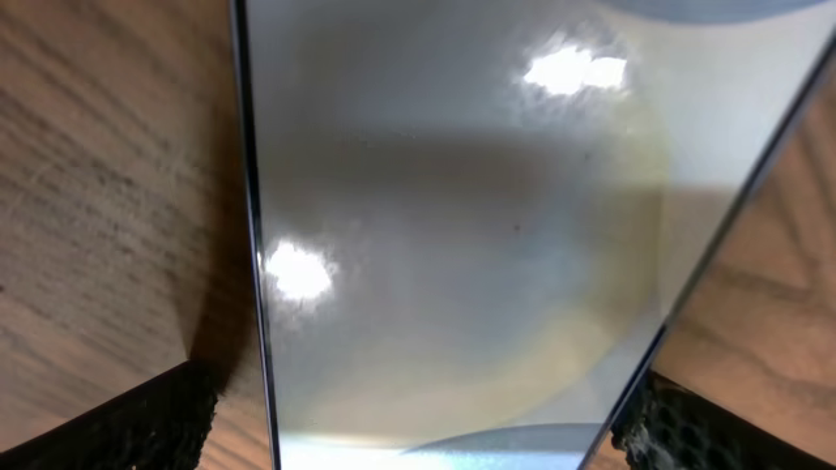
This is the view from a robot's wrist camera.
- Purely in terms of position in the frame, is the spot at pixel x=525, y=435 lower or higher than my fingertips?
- lower
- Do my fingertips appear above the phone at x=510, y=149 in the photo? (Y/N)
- N
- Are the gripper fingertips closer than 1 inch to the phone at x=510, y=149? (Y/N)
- N
